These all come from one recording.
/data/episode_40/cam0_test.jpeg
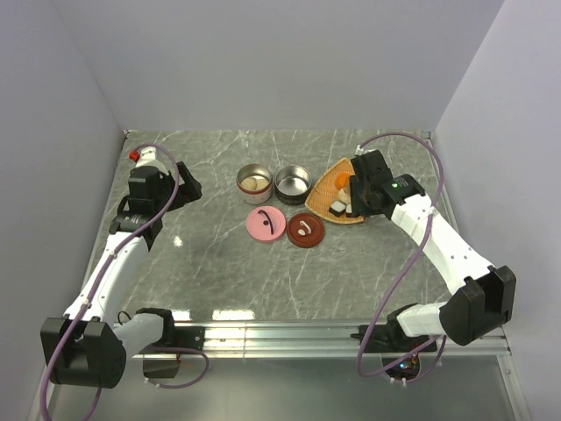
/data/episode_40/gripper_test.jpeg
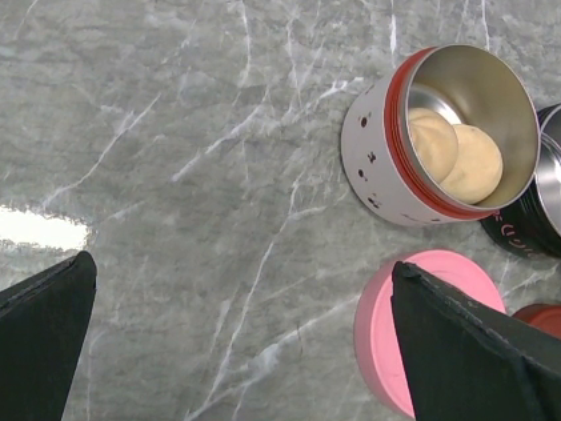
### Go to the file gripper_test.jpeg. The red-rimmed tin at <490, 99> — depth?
approx. 365 mm

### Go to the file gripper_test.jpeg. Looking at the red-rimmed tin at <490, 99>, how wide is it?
approx. 131 mm

